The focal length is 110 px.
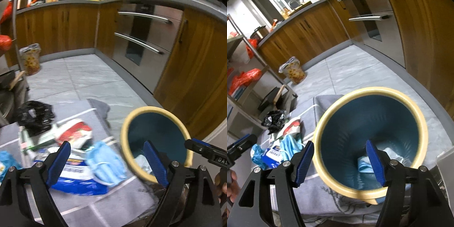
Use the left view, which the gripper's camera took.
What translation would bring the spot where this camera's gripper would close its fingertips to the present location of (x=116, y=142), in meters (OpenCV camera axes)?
(0.017, 0.044, 0.163)

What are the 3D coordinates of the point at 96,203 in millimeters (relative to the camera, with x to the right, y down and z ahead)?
(-34, 205, 177)

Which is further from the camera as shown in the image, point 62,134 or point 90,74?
point 90,74

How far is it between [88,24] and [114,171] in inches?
57.53

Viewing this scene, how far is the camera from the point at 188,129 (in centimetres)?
50.4

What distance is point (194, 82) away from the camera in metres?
0.40

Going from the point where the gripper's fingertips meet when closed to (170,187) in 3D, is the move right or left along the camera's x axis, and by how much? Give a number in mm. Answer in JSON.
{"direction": "right", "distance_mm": 45}

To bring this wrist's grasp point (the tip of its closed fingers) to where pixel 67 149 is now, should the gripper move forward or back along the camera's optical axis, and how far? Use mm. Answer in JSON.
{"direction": "back", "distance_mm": 31}

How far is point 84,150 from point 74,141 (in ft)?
0.11

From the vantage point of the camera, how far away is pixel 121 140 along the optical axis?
0.874 ft

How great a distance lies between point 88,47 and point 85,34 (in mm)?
200

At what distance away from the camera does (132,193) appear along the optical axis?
0.674ft

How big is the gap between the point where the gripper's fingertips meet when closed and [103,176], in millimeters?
92

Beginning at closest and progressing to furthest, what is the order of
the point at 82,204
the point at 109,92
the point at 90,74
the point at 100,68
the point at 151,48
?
the point at 82,204 < the point at 151,48 < the point at 109,92 < the point at 90,74 < the point at 100,68

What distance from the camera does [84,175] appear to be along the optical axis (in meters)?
0.17

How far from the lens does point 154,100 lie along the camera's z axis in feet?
2.31

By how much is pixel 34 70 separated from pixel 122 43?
0.91 meters

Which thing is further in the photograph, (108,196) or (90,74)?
(90,74)

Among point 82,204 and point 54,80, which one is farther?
point 54,80

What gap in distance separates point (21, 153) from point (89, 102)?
11.41 inches

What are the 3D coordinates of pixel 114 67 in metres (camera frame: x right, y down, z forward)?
(0.011, -0.468, 1.038)

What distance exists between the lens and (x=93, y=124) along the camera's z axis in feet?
1.04

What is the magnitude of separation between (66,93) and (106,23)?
87.3 centimetres

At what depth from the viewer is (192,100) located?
44.8 centimetres

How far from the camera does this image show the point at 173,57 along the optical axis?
1.514 feet

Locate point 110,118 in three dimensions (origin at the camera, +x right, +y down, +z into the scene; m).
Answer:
(-0.016, 0.028, 0.650)

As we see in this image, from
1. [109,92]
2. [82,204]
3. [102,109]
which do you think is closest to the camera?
[82,204]
